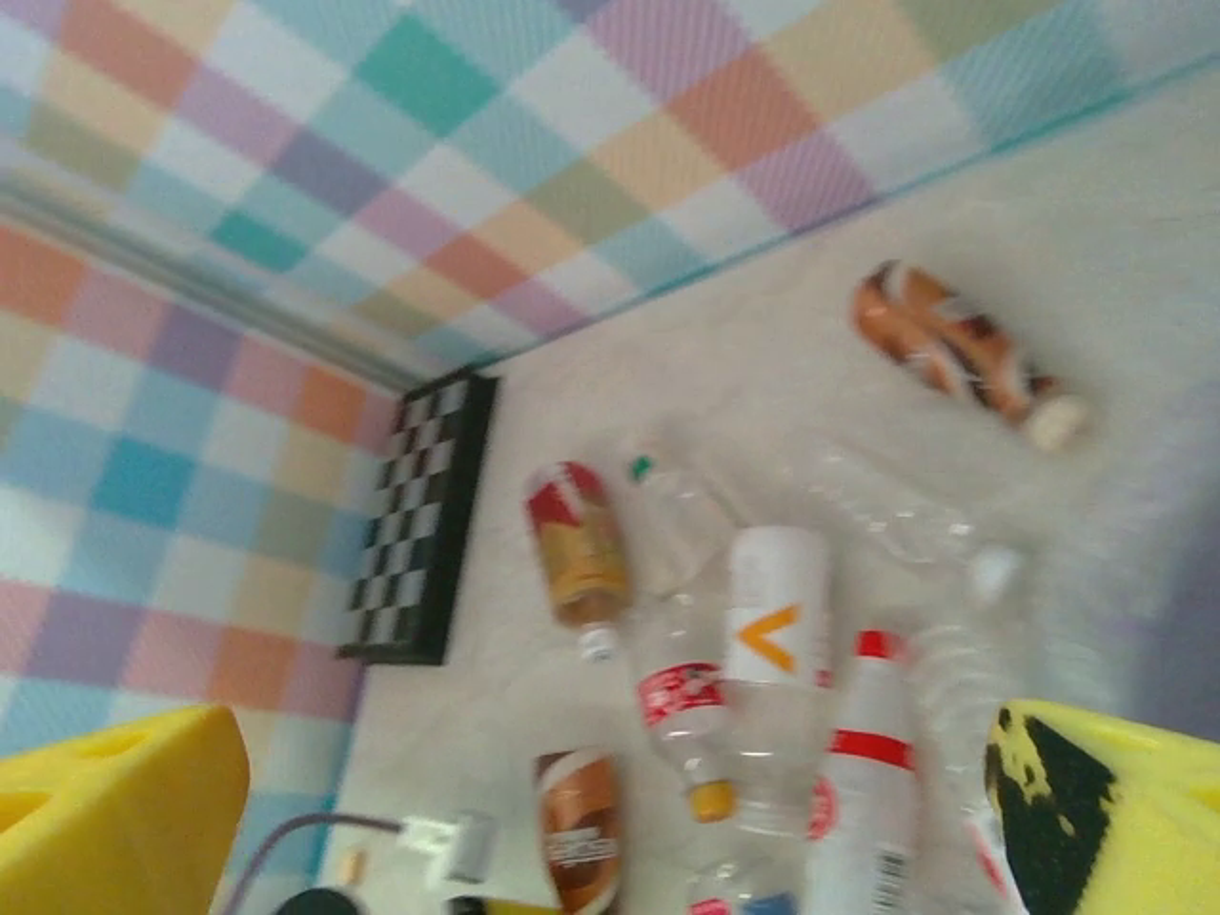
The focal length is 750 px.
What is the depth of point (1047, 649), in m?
0.407
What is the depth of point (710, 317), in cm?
70.1
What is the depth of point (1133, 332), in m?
0.432
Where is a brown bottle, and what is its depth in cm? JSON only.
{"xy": [578, 780], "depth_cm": 54.9}
